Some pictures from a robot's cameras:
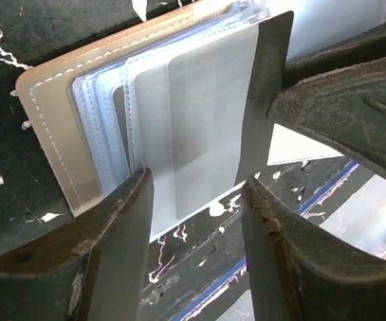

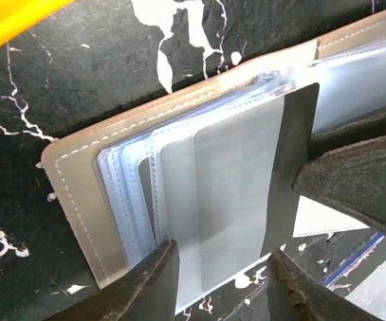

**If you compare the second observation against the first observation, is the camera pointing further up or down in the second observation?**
up

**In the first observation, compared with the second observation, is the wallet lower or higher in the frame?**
higher

